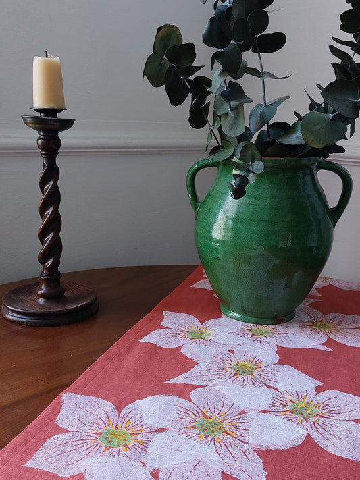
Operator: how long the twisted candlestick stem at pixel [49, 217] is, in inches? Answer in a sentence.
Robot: The length of the twisted candlestick stem at pixel [49, 217] is about 11.1 inches.
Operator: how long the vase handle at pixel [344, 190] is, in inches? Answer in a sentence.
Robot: The length of the vase handle at pixel [344, 190] is about 4.2 inches.
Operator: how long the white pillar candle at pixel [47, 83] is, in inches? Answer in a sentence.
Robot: The length of the white pillar candle at pixel [47, 83] is about 3.5 inches.
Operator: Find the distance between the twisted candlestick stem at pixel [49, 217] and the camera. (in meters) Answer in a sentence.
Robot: The range from the camera to the twisted candlestick stem at pixel [49, 217] is 1.284 meters.
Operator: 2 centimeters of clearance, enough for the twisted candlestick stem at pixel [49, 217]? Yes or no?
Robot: No.
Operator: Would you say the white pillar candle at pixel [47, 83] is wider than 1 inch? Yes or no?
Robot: Yes.
